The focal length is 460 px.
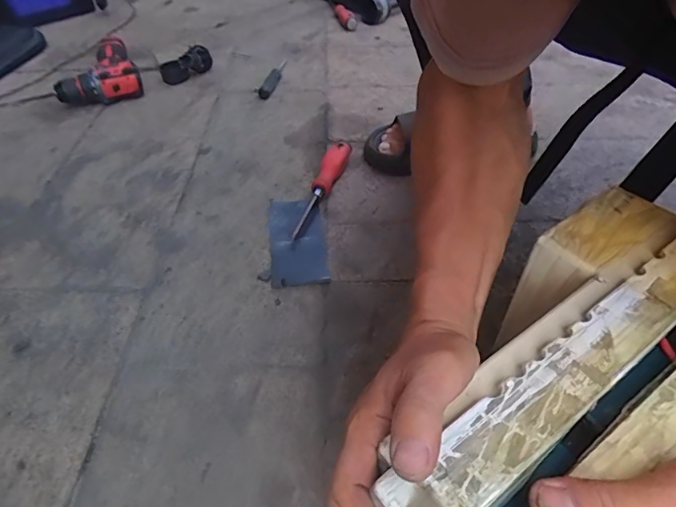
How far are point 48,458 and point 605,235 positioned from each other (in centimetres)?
48.2

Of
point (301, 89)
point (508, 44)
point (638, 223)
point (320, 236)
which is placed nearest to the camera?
point (508, 44)

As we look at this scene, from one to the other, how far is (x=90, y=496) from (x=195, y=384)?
0.117 meters

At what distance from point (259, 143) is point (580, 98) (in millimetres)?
641

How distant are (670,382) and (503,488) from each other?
0.380 feet

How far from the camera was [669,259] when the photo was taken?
323mm

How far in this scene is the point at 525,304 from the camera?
0.391 meters

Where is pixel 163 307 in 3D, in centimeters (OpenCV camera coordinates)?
(-18.9, 5.9, 49.9)

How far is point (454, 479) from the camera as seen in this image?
0.716 feet

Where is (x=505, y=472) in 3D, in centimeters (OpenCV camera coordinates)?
(7.9, 10.3, 22.1)

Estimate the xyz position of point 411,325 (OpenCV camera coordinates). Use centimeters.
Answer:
(4.6, 4.5, 29.1)

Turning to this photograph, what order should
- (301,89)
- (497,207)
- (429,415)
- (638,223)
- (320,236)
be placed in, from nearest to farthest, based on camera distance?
(429,415), (497,207), (638,223), (320,236), (301,89)

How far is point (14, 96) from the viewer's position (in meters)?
0.786

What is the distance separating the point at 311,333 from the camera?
48.1 centimetres

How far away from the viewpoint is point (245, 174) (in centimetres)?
67.9

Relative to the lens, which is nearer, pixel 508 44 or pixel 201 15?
pixel 508 44

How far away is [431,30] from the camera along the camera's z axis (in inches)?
13.00

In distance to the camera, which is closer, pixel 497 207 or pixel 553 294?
pixel 497 207

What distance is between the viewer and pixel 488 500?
21.2 cm

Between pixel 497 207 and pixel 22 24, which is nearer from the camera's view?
pixel 497 207

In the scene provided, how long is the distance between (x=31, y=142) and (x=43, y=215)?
0.192 m

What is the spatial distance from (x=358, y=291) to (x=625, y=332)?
0.932ft

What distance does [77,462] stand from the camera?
0.382 meters
